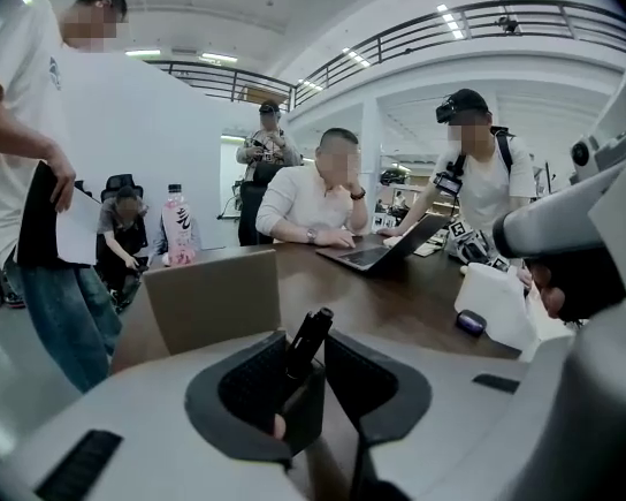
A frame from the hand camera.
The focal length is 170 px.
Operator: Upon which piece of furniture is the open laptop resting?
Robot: Table
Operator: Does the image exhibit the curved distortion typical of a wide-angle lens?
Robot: Yes, the image shows pronounced wide-angle distortion, with straight structures appearing curved.
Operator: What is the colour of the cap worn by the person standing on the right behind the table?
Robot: The cap is black.
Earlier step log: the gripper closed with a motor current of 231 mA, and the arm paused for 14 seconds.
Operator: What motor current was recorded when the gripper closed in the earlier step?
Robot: The recorded motor current was 231 mA.
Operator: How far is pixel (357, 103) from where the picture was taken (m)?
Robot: 2.07
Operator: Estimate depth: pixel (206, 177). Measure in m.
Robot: 1.86
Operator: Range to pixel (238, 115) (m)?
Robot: 2.92
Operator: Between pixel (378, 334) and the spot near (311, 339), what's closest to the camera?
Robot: spot near (311, 339)
